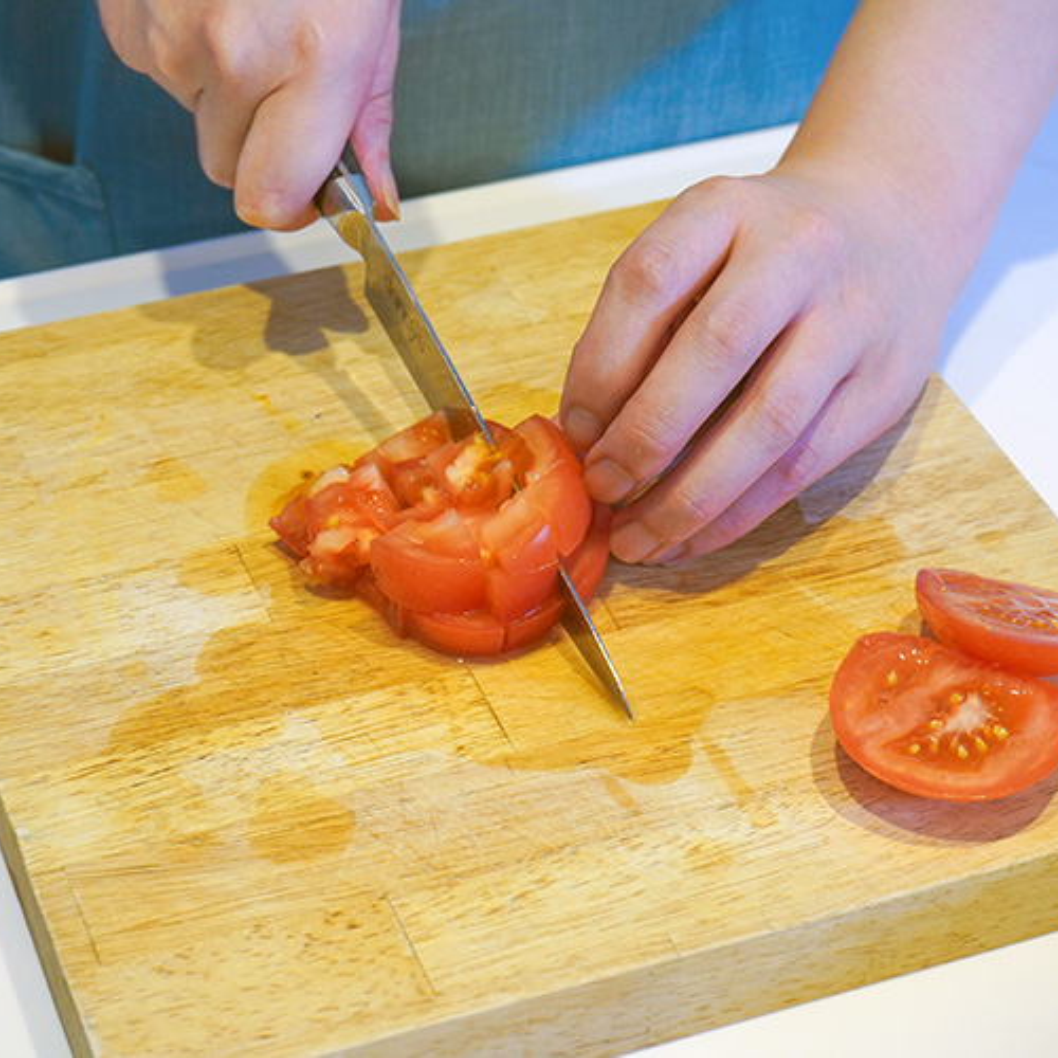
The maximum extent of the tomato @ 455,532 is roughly 7.5 centimetres.
